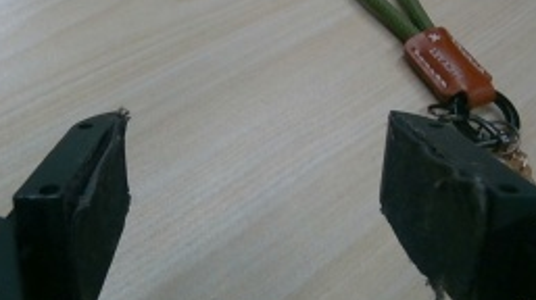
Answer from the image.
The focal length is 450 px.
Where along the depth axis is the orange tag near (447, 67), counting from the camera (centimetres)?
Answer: 19.0
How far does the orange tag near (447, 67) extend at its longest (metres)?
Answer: 0.041
